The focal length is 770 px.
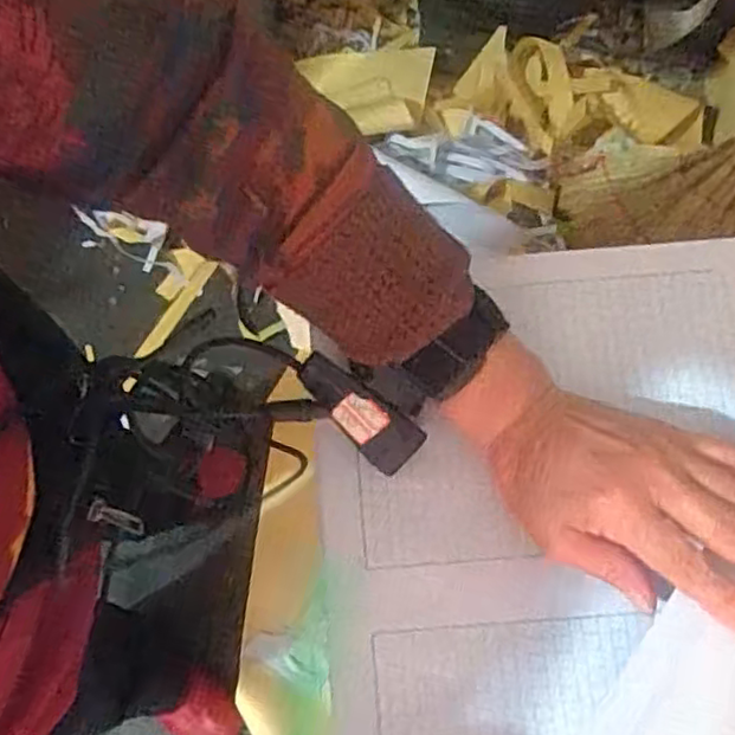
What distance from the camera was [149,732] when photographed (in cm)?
115.7

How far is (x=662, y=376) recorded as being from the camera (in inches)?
16.13

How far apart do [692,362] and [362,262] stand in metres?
0.20

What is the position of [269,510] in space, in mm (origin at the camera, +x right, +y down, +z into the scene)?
(-163, 238, 1257)

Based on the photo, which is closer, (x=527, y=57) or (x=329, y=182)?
(x=329, y=182)

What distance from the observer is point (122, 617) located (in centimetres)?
121.0

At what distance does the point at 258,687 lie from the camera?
118.6 cm

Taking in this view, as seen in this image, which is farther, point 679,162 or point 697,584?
point 679,162

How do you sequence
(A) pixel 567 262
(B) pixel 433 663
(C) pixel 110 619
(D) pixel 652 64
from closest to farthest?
(B) pixel 433 663 → (A) pixel 567 262 → (C) pixel 110 619 → (D) pixel 652 64

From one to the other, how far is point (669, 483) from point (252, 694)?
102.7 centimetres

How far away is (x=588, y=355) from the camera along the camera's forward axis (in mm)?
416

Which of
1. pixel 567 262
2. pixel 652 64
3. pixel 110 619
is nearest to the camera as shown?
pixel 567 262

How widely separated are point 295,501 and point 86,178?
1.01 meters

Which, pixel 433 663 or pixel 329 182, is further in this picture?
pixel 433 663

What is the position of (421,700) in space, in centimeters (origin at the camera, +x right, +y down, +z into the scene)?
(2.6, 16.1, 36.1)

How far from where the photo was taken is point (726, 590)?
314 mm

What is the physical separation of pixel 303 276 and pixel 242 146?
6.0 centimetres

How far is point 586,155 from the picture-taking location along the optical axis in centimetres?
136.8

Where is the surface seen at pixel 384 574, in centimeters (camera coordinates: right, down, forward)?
(0.8, 10.5, 38.2)

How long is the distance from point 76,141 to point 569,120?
132.2 centimetres

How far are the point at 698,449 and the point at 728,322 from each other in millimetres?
103

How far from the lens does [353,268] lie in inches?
12.55

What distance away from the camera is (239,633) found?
1220mm
